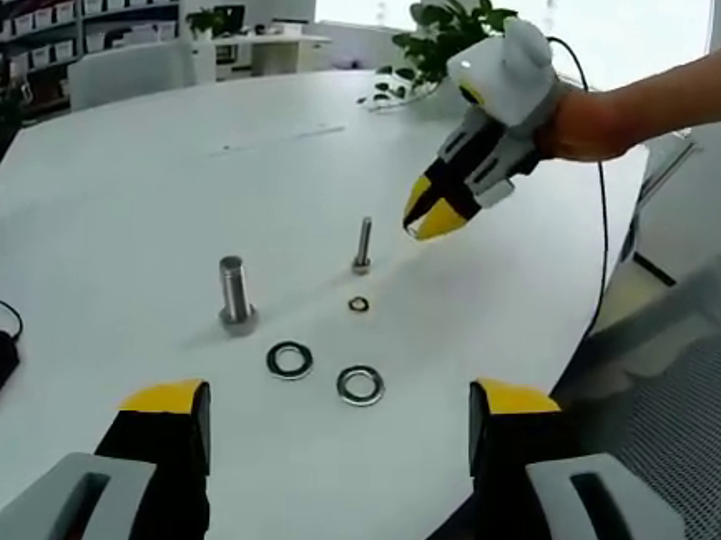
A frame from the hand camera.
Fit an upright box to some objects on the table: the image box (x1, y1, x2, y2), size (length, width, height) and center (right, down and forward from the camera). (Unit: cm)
1. large metal bolt: [219, 256, 258, 337]; [2.8, 1.5, 6.8]; [-9.7, 2.5, 26.4] cm

